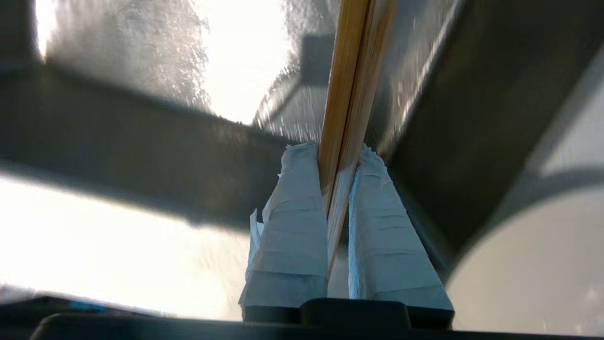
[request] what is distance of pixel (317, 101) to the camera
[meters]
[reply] 0.406
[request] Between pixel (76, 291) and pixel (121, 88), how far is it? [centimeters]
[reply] 24.5
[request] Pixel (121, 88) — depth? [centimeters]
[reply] 38.5
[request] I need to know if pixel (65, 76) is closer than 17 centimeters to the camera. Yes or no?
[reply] no
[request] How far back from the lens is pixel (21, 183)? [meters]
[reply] 0.227
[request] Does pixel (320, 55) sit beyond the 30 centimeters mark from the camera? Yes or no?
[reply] yes
